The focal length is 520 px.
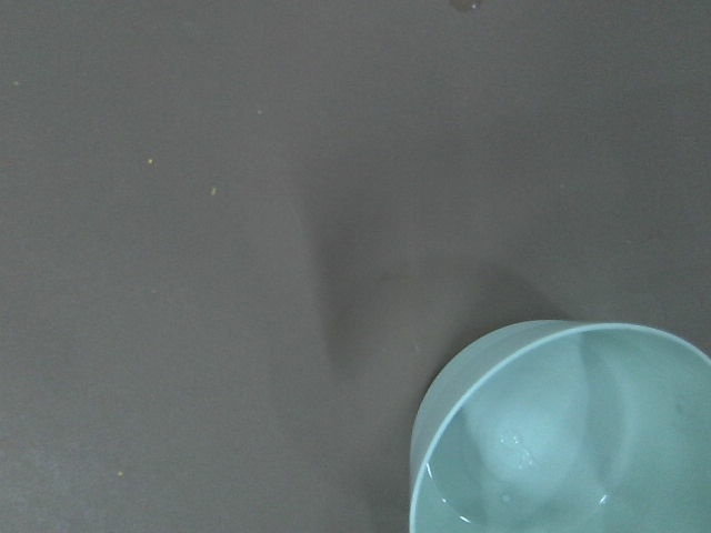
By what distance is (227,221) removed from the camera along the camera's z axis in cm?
18.4

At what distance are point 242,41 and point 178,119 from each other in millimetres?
34

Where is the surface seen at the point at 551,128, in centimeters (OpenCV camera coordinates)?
(7.4, -5.3, 19.4)

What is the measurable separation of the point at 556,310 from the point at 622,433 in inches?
2.26

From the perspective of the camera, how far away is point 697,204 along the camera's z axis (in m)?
0.209

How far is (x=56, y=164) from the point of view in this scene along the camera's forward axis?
173 millimetres

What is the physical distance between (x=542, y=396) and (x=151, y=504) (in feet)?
0.522

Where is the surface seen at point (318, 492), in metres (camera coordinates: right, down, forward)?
(-0.015, 0.090, 0.208)

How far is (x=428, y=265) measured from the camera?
0.197m

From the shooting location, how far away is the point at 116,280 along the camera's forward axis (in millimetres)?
182

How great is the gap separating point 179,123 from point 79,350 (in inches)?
3.47

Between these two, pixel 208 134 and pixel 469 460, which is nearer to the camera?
pixel 208 134

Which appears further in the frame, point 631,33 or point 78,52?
point 631,33

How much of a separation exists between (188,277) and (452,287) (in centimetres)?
9.9

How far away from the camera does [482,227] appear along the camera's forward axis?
19.7cm

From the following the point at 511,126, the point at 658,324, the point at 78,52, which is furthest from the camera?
the point at 658,324

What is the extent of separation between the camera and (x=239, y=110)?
7.00 inches

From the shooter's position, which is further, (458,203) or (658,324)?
(658,324)

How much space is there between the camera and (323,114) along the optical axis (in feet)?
0.597

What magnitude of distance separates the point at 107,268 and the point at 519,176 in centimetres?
15.4

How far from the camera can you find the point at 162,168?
178 millimetres

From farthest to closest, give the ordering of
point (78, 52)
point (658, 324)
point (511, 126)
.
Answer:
point (658, 324) → point (511, 126) → point (78, 52)

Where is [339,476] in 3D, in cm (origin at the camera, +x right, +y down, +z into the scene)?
(-0.7, 8.4, 20.8)
